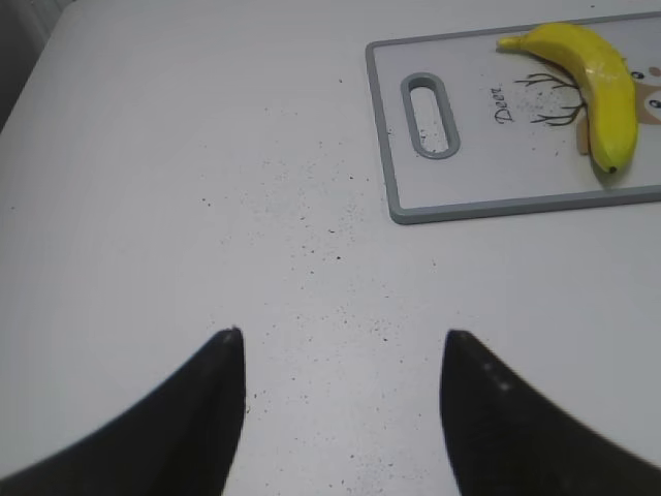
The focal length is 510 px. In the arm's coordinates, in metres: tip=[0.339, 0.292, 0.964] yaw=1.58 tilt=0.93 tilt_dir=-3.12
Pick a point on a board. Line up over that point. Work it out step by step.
Board: pixel (399, 208)
Going straight down, the gripper lands at: (345, 487)
Error right in the image: about 0.044 m
Error up in the image: about 0.198 m
Image right, in the arm's axes = (cos(yaw), sin(yaw)) = (cos(1.58), sin(1.58)) = (-0.009, 1.000)
Image up, in the arm's axes = (-sin(yaw), cos(yaw)) = (-1.000, -0.009)
Move = error right * image right + error up * image up = 0.044 * (-0.009, 1.000) + 0.198 * (-1.000, -0.009) = (-0.198, 0.042) m
Goal = tip + move = (0.339, 0.292) + (-0.198, 0.042) = (0.141, 0.334) m
Length of the move = sqrt((-0.198)^2 + 0.042^2) = 0.202 m
Lined up before the move (within 0.02 m)? 0.202 >= 0.02, so no
